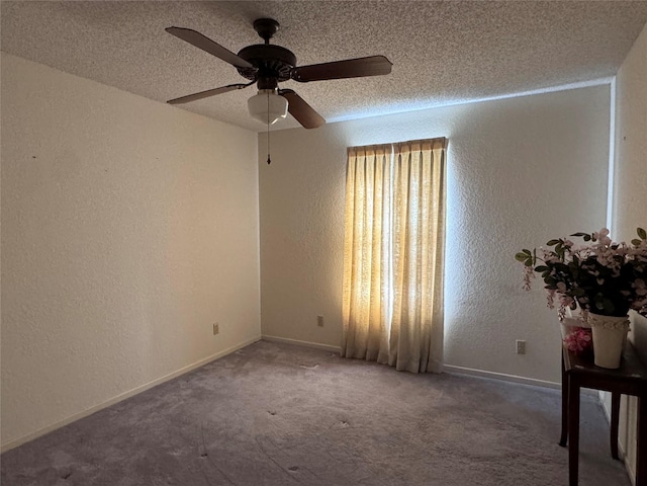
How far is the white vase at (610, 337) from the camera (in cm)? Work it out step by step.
Edges: (608, 316), (609, 369)
Physical span: about 24.0 cm
Apparent span = sqrt((609 - 608)^2 + (369 - 316)^2) = 53 px
Focal length: about 410 px
Distance = focal length * physical span / apparent span = 410 * 24.0 / 53 = 185.7 cm
